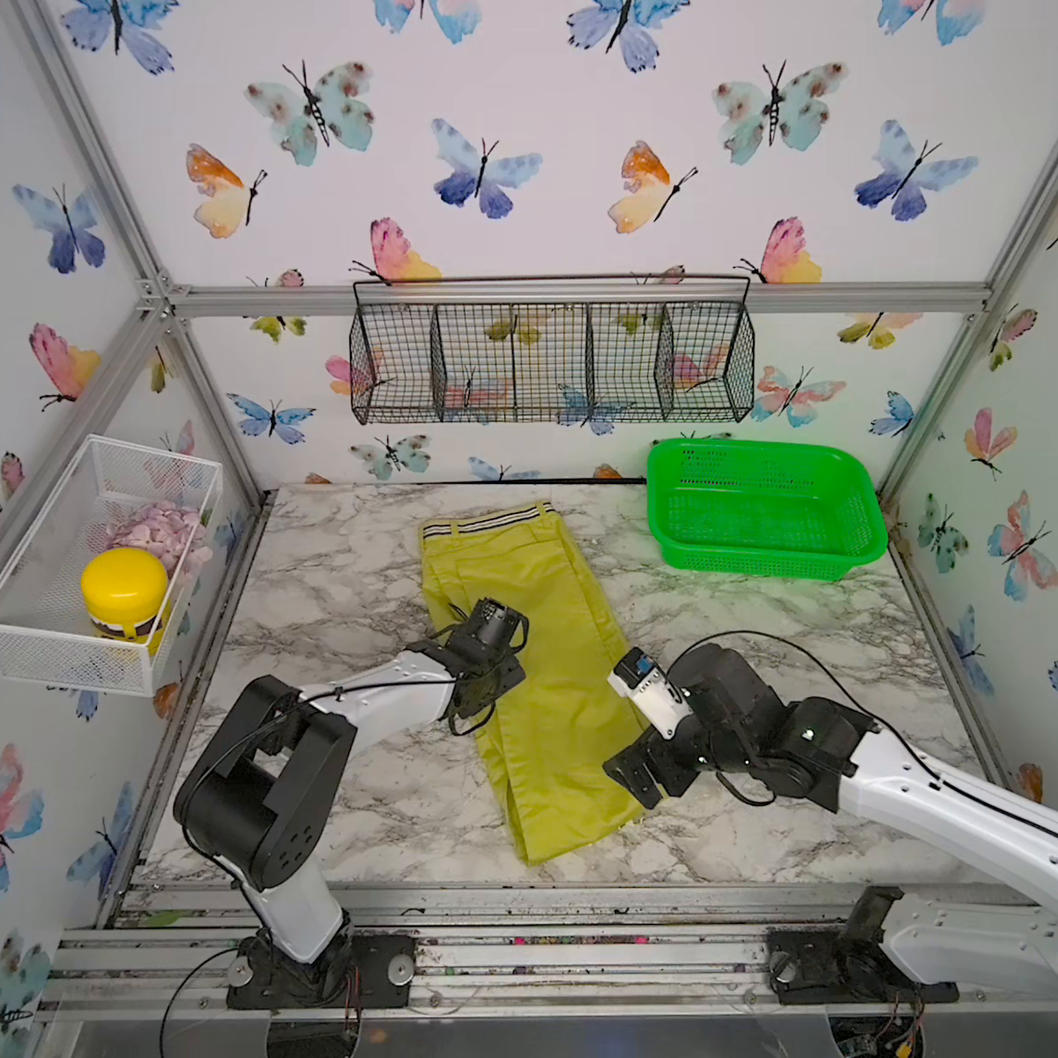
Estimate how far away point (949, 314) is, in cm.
99.9
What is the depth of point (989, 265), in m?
0.937
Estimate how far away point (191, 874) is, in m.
0.824
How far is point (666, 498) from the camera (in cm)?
122.0
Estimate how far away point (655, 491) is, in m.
1.116
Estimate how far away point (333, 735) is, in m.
0.480
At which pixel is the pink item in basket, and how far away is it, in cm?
(172, 532), 70.1 cm
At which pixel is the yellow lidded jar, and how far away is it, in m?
(122, 590), 0.643 m
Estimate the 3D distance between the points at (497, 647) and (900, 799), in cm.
42.6
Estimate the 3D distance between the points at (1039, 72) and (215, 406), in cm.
119.1
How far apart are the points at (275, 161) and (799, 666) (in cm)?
99.9
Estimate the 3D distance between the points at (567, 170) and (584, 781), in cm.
79.4
